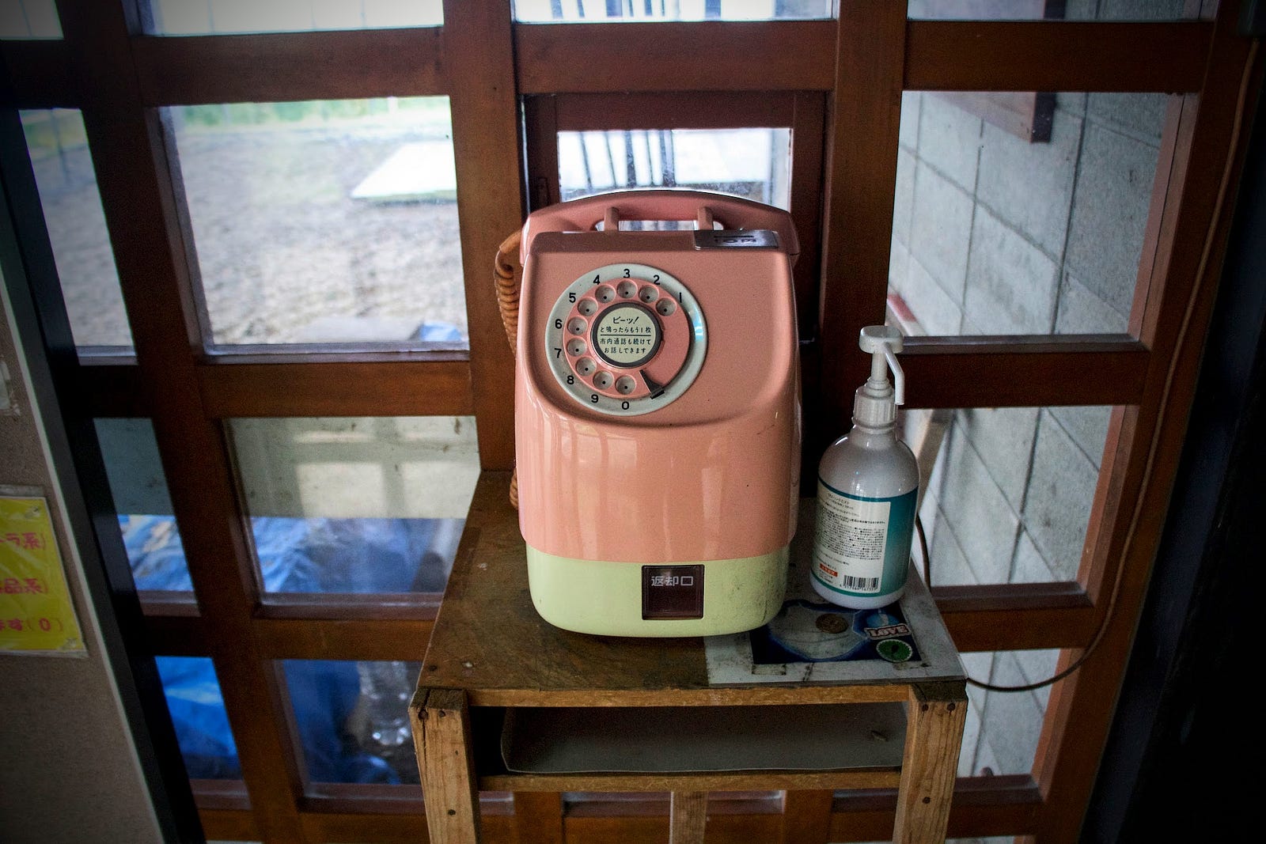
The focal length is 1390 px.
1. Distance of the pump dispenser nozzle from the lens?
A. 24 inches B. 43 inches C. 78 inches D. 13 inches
B. 43 inches
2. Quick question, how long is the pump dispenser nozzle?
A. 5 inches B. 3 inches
B. 3 inches
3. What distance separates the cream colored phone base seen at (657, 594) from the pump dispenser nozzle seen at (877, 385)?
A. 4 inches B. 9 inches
B. 9 inches
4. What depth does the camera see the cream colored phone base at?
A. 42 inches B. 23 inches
A. 42 inches
